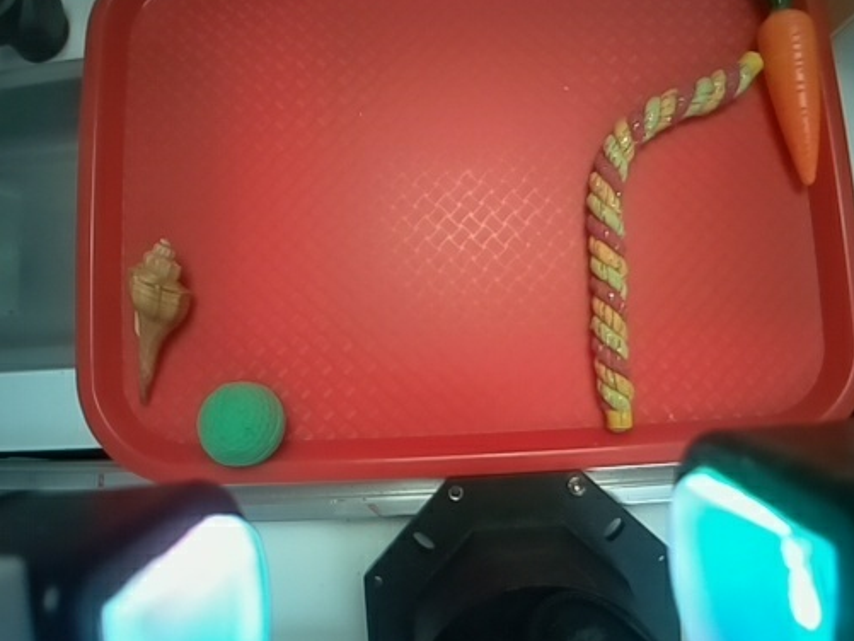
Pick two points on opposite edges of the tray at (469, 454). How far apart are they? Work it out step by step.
True span ~ 39.8 cm
Opposite edges: (78, 216), (848, 171)
Apparent span = sqrt((848 - 78)**2 + (216 - 171)**2) = 771 px
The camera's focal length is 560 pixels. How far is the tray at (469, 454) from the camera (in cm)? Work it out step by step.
Distance from the camera = focal length * true span / apparent span = 560 * 39.8 / 771 = 28.9 cm
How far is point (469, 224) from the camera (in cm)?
28.9
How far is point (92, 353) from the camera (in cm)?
27.0
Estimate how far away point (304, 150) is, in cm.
29.2
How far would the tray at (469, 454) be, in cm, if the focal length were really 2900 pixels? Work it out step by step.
Distance from the camera = focal length * true span / apparent span = 2900 * 39.8 / 771 = 149.7 cm
